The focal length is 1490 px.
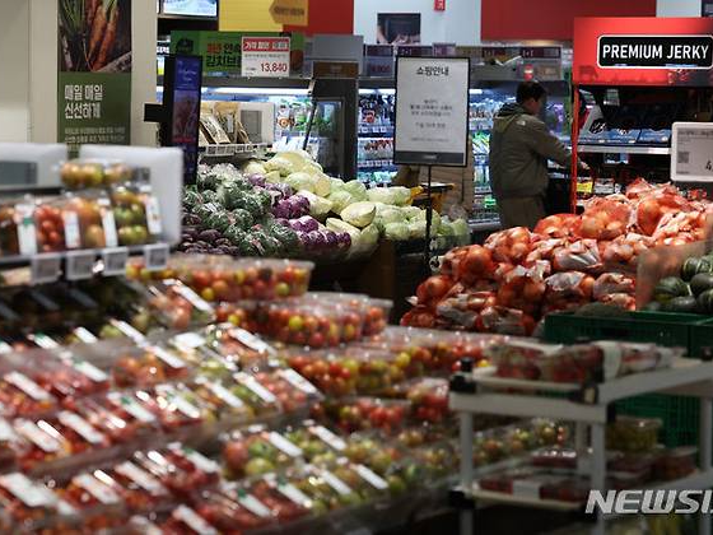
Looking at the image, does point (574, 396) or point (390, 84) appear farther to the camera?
point (390, 84)

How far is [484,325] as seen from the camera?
22.7ft

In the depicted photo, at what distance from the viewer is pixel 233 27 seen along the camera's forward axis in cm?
1406

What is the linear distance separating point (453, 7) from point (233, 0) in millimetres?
9012

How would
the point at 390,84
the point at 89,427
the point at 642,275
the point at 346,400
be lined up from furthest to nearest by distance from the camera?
the point at 390,84, the point at 642,275, the point at 346,400, the point at 89,427

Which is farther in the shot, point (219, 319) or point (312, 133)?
point (312, 133)

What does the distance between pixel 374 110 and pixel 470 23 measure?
8.74m

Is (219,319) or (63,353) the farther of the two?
(219,319)

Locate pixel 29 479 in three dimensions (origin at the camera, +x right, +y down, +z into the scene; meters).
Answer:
(-0.72, 0.47, 3.31)

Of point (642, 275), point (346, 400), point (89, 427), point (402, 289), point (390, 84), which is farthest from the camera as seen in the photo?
point (390, 84)

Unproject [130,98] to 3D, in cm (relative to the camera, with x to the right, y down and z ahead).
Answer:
(-119, -89, 782)

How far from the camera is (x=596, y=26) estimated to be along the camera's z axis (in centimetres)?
1173

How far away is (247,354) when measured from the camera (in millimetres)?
4067

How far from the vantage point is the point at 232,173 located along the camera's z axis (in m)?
9.98

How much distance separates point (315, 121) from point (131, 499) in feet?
28.5

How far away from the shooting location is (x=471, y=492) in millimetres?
3955

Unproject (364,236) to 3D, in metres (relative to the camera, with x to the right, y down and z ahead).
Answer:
(0.06, -0.21, 10.02)

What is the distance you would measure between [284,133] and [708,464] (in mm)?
8189

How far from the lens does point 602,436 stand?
3.83 metres

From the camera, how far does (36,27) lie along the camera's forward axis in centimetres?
721

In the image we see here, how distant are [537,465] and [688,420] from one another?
1.48 metres

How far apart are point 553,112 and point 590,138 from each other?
4.98m

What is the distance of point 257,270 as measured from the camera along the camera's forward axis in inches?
173
